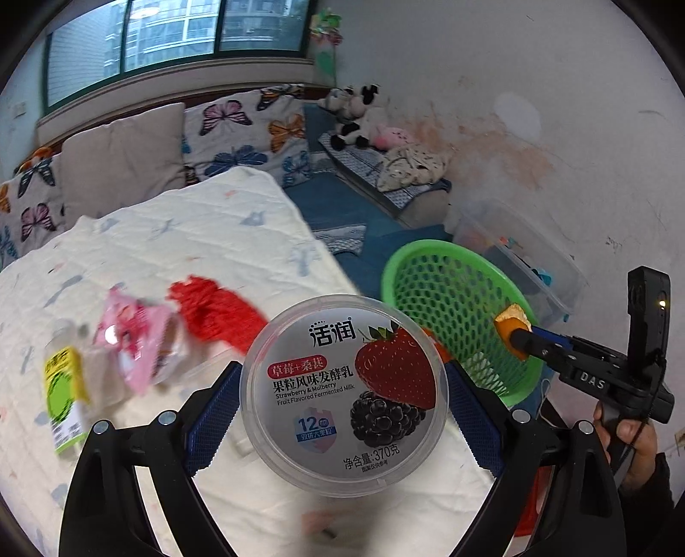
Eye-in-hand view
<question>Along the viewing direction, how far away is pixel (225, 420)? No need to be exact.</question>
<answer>9 cm.</answer>
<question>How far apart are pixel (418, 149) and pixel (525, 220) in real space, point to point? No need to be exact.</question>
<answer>53 cm.</answer>
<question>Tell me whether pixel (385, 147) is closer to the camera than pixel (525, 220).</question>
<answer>Nope.</answer>
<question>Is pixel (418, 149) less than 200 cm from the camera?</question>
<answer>Yep.</answer>
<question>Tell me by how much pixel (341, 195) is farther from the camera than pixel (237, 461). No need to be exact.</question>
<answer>95 cm.</answer>
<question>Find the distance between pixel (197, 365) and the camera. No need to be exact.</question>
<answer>21 cm.</answer>
